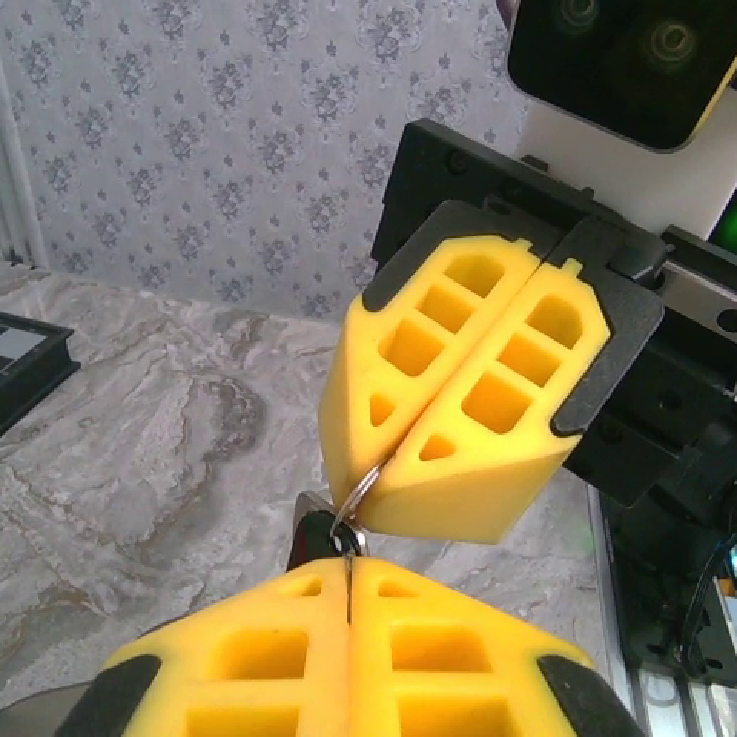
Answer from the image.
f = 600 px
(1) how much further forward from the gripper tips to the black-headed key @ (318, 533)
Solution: 18 mm.
